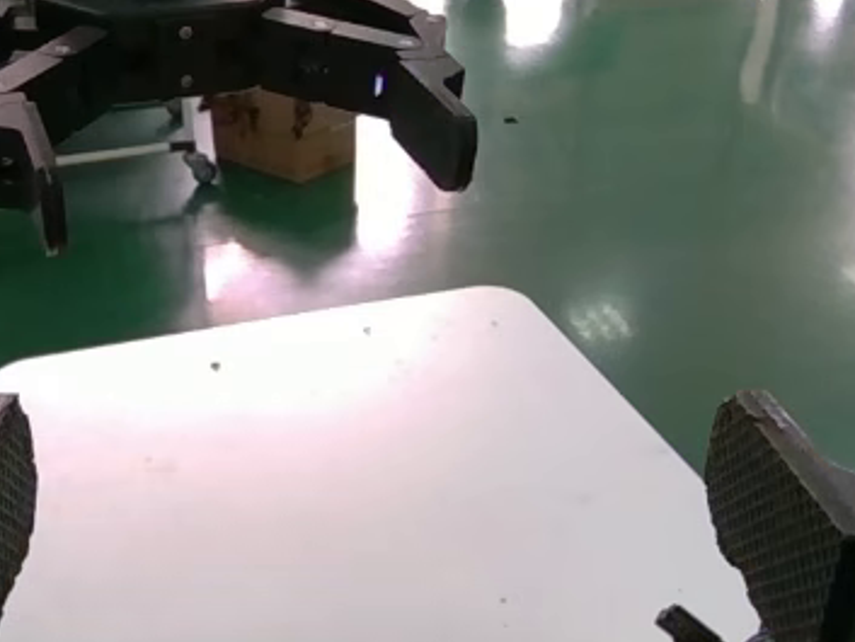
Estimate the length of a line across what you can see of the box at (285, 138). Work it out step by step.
Real span ≈ 45.1 cm
Edges: (214, 121), (355, 155)
Span in pixels = sqrt((355 - 214)^2 + (155 - 121)^2) = 145 px
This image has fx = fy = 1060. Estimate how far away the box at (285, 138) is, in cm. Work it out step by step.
Distance from the camera = focal length * real span / span in pixels = 1060 * 45.1 / 145 = 329.7 cm
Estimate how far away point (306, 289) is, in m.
2.627
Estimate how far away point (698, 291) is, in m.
2.576
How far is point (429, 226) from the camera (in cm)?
290.6
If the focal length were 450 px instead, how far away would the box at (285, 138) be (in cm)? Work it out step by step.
Distance from the camera = focal length * real span / span in pixels = 450 * 45.1 / 145 = 140.0 cm
